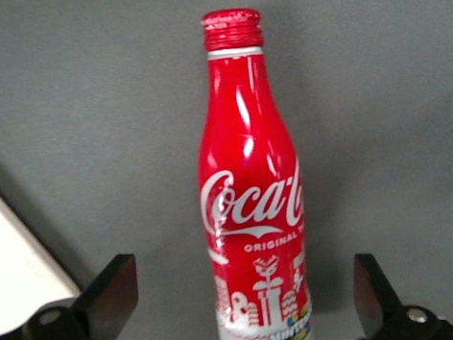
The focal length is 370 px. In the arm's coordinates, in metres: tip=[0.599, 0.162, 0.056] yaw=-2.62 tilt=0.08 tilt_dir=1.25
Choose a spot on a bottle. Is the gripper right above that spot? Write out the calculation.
Bottle: at (249, 192)
Spot straight below the gripper: (245, 245)
Offset right in the image: about 0.002 m
Offset up in the image: about 0.026 m
Image right, in the arm's axes = (cos(yaw), sin(yaw)) = (cos(-2.62), sin(-2.62)) = (-0.867, -0.498)
Image up, in the arm's axes = (-sin(yaw), cos(yaw)) = (0.498, -0.867)
Move = offset right * image right + offset up * image up = 0.002 * (-0.867, -0.498) + 0.026 * (0.498, -0.867) = (0.011, -0.024) m
New position = tip + move = (0.599, 0.162) + (0.011, -0.024) = (0.610, 0.138) m
Length of the move = sqrt(0.011^2 + (-0.024)^2) = 0.026 m
Lined up (within 0.02 m)? 0.026 >= 0.02, so no
